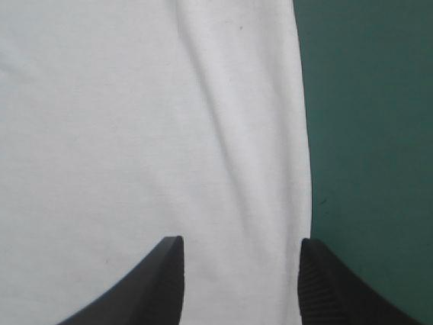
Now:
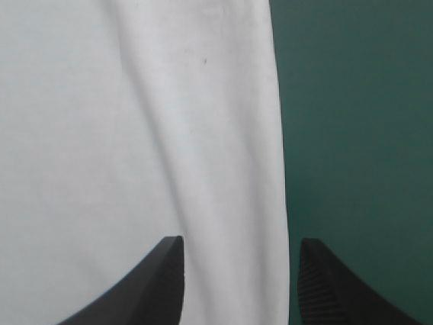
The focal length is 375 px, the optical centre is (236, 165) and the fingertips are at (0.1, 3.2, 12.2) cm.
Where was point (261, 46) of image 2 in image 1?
[283, 10]
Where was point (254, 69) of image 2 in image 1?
[279, 29]
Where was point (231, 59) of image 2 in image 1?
[260, 24]
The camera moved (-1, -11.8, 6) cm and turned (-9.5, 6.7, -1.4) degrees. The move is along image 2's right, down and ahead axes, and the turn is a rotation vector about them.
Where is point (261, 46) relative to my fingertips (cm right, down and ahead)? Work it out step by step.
Match in image 1: (283, 10)
Lens distortion: small
Corrected for the turn = (283, 10) rotated by (9.5, -6.7, 1.4) degrees = (246, -66)
Parallax in y = -66 - 46 = -112 px
Pixels from centre = -66 - 165 = -231 px
Depth = (focal length * move down - pixels from centre * move ahead) / parallax = (375 * (-11.8) - (-231) * 6) / (-112) = (-4425 - (-1386)) / (-112) = -3039 / (-112) = 27.1 cm
Right of the camera = (x - centre x) * depth / focal length = (261 - 236) * 27.1 / 375 = 1.8 cm
Down from the camera = (y - centre y) * depth / focal length = (46 - 165) * 27.1 / 375 = -8.6 cm
Offset = (right, down, depth) - fingertips = (1.8, -8.6, 27.1) - (0.1, 3.2, 12.2) = (1.7, -11.8, 14.9) cm
Would the fingertips close on that exact spot? no
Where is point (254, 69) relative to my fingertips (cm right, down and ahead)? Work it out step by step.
Match in image 1: (279, 29)
Lens distortion: small
Corrected for the turn = (279, 29) rotated by (9.5, -6.7, 1.4) degrees = (241, -45)
Parallax in y = -45 - 69 = -114 px
Pixels from centre = -45 - 165 = -210 px
Depth = (focal length * move down - pixels from centre * move ahead) / parallax = (375 * (-11.8) - (-210) * 6) / (-114) = (-4425 - (-1260)) / (-114) = -3165 / (-114) = 27.8 cm
Right of the camera = (x - centre x) * depth / focal length = (254 - 236) * 27.8 / 375 = 1.3 cm
Down from the camera = (y - centre y) * depth / focal length = (69 - 165) * 27.8 / 375 = -7.1 cm
Offset = (right, down, depth) - fingertips = (1.3, -7.1, 27.8) - (0.1, 3.2, 12.2) = (1.2, -10.3, 15.6) cm
Would the fingertips close on that exact spot? no
